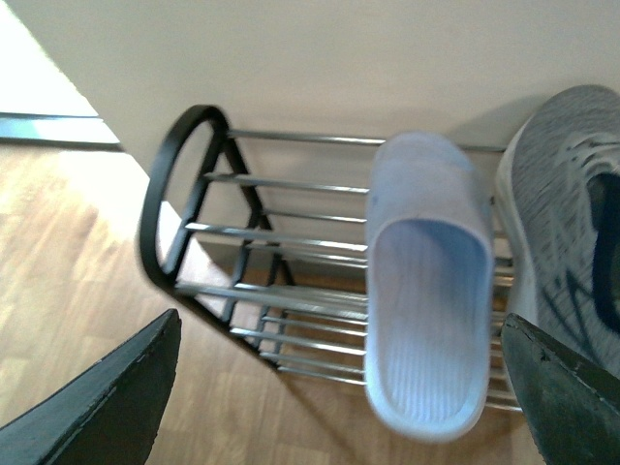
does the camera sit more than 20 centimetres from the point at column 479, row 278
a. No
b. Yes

b. Yes

